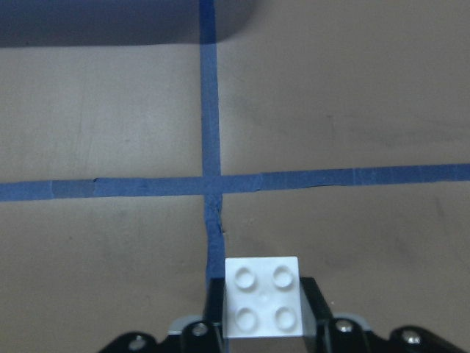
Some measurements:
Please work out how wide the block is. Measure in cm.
3.1cm.
